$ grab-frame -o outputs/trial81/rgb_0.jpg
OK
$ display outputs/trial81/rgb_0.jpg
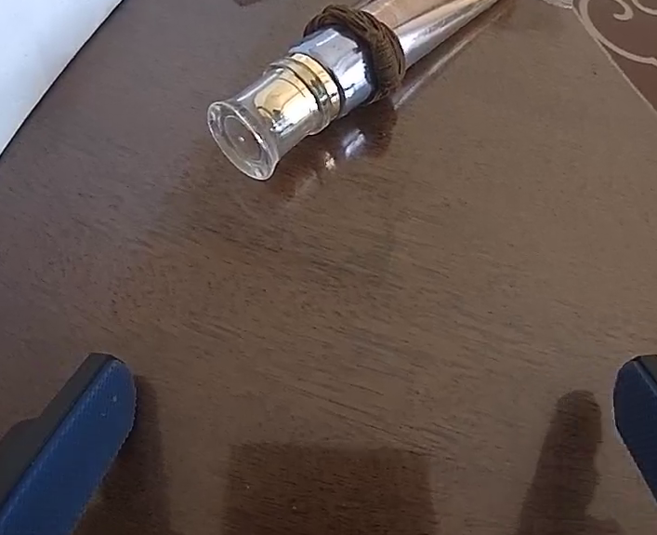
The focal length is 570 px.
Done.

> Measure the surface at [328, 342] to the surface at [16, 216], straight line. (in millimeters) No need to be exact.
roughly 91 millimeters
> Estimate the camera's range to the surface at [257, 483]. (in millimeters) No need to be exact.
roughly 116 millimeters
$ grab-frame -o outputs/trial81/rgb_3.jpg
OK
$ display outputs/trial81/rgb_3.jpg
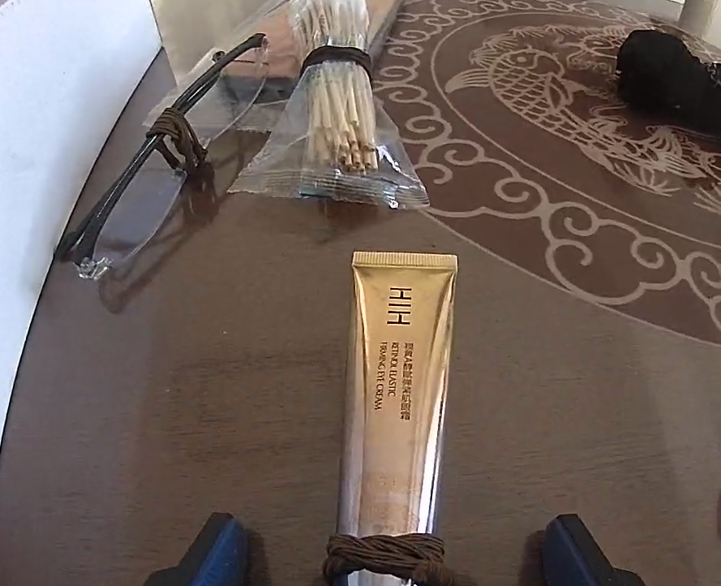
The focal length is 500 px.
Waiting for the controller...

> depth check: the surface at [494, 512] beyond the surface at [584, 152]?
no
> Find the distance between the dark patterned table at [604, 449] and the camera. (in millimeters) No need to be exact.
roughly 125 millimeters
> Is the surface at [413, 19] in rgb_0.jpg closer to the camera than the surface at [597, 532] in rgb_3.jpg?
no
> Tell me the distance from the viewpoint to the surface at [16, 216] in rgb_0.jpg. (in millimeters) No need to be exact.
roughly 139 millimeters
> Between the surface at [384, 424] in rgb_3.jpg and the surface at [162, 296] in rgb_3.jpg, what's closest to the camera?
the surface at [384, 424] in rgb_3.jpg
